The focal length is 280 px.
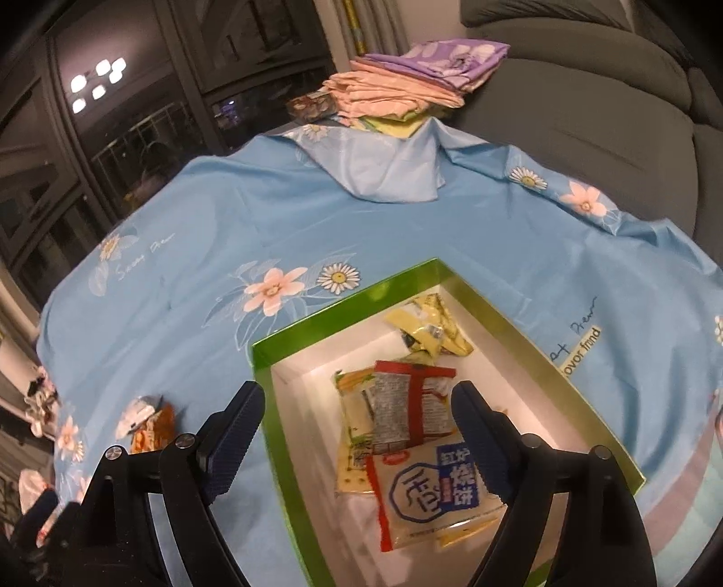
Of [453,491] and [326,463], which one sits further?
[326,463]

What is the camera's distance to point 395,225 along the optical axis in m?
0.464

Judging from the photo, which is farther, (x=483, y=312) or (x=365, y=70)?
(x=365, y=70)

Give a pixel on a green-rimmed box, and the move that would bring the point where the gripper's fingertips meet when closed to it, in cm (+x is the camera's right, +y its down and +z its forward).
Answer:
[344,301], offset (-1.5, -4.3, 12.4)

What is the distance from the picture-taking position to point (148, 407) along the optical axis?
25.4cm

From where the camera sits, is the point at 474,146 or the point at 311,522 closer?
the point at 311,522

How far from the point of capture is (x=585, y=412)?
0.128 meters

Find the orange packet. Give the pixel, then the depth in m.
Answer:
(147, 425), 0.236 m

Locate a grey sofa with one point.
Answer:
[588,109]

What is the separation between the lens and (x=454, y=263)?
1.196ft

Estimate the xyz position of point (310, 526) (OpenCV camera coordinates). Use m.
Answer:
(-0.033, 0.147, 0.144)

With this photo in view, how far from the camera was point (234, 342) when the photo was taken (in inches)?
14.04

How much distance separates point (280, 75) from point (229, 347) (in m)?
1.239

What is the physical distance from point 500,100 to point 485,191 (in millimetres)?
270

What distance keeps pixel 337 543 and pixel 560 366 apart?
0.844 ft

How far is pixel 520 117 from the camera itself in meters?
0.421

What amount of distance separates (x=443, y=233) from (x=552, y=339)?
245 mm

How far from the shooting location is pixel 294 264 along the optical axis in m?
0.441

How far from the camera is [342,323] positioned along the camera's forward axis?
26.4cm

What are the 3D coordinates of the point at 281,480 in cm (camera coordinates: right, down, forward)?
(-5.1, 11.2, 15.2)
